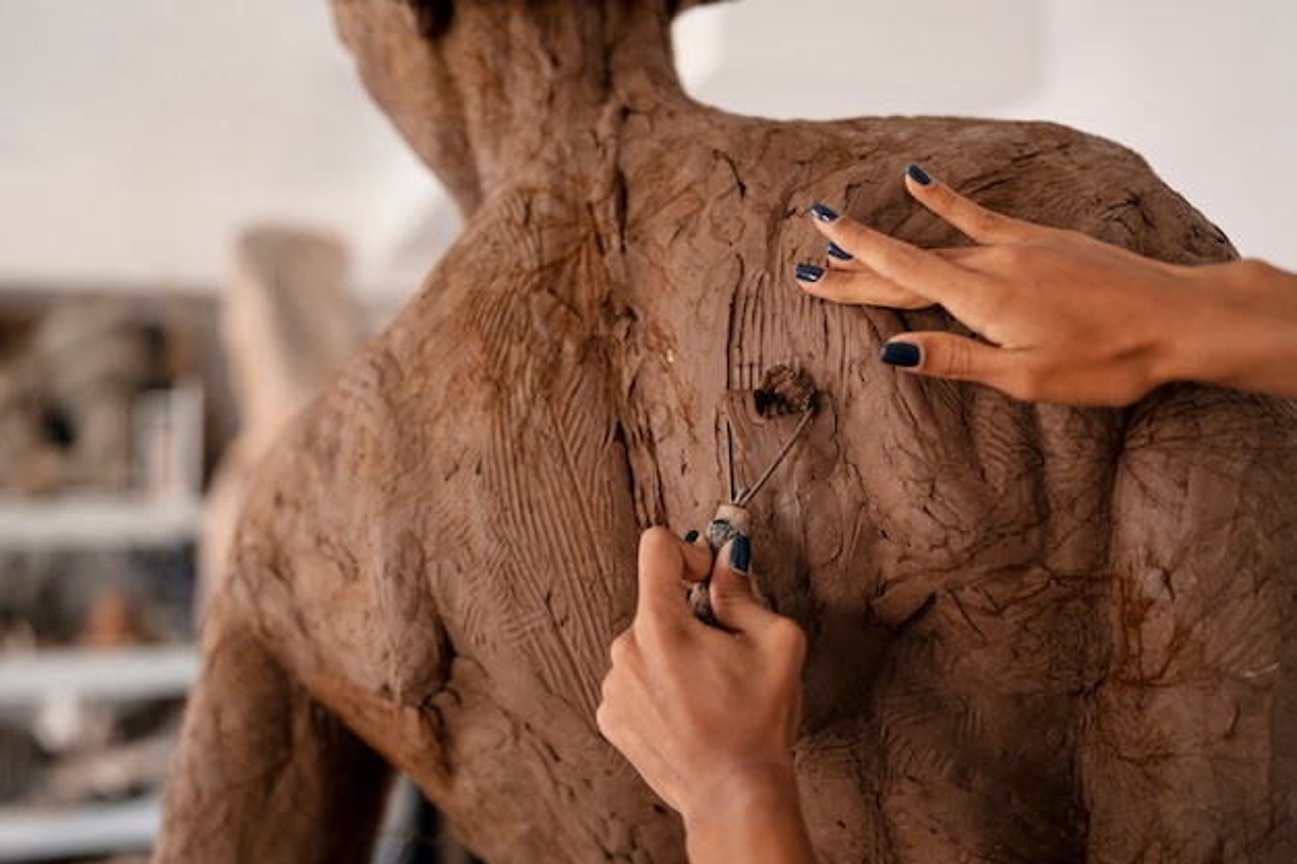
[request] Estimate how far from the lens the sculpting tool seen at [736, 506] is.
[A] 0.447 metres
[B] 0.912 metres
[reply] B
